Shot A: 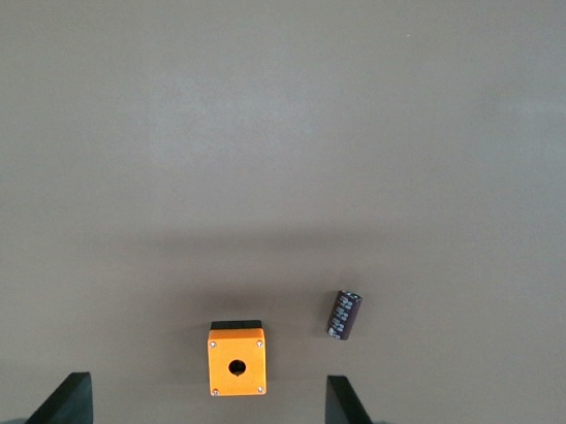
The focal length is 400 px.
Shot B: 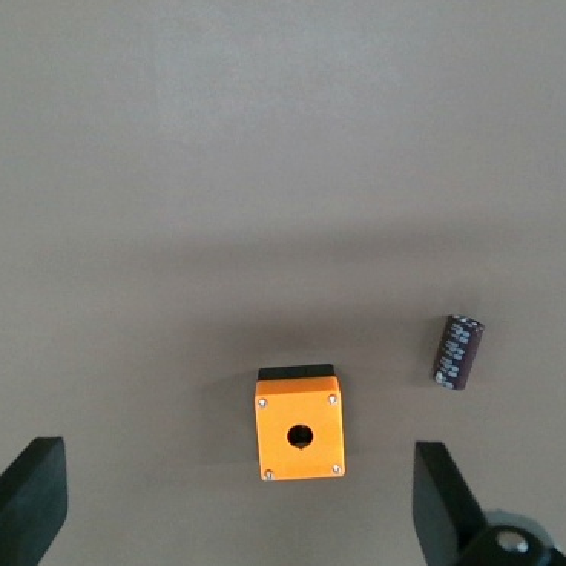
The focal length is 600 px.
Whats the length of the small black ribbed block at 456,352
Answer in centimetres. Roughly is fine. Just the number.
7

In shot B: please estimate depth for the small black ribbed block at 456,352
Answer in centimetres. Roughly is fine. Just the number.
53

